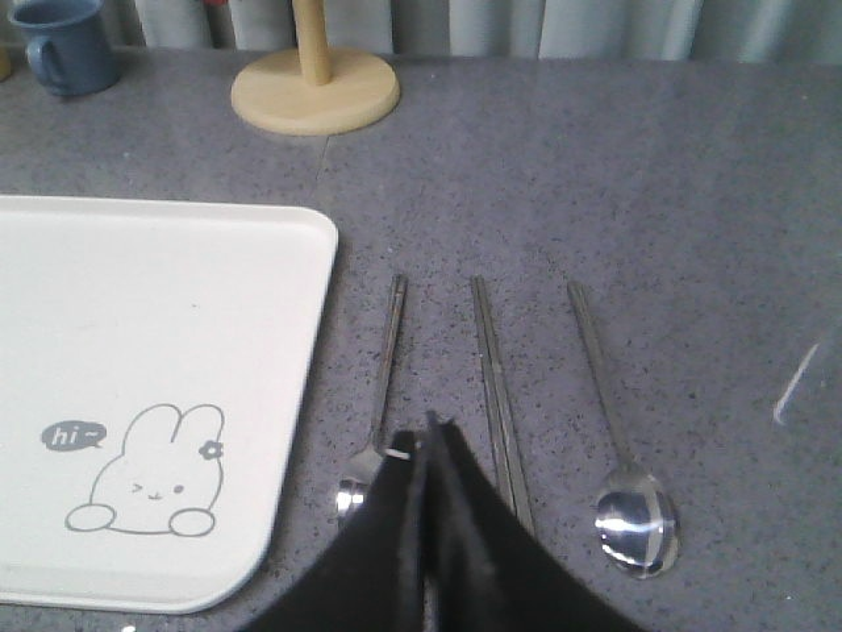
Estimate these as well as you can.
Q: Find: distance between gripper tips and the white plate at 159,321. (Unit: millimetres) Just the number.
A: 312
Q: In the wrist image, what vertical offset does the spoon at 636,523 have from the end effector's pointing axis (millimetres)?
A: down 129
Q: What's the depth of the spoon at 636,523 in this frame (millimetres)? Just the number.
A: 299
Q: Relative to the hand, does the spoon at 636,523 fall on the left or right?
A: right
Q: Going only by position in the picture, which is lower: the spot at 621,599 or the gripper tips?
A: the spot at 621,599
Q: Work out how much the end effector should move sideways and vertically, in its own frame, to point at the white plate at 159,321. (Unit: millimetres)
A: left 158; down 76
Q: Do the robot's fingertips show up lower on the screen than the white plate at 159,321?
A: yes
